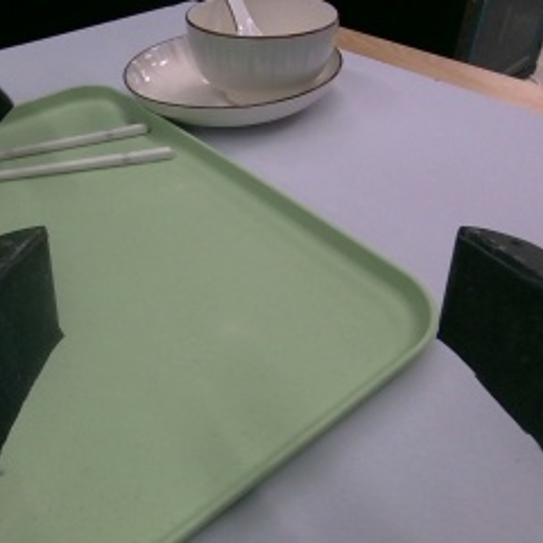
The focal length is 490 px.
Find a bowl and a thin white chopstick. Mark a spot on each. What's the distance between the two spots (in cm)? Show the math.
Bowl: pixel (268, 62), depth ≈ 35.6 cm
Thin white chopstick: pixel (159, 152), depth ≈ 35.5 cm
Gap across the image ≈ 10.3 cm
Depth gap = 35.6 - 35.5 = 0.1 cm
Straight-line distance = sqrt(gap across the image^2 + depth gap^2) = sqrt(10.3^2 + 0.1^2) = 10.3 cm
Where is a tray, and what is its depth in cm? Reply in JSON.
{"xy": [243, 322], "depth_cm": 23.6}
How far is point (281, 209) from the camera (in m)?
0.294
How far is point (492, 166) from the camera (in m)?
0.329
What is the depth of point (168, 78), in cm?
44.8
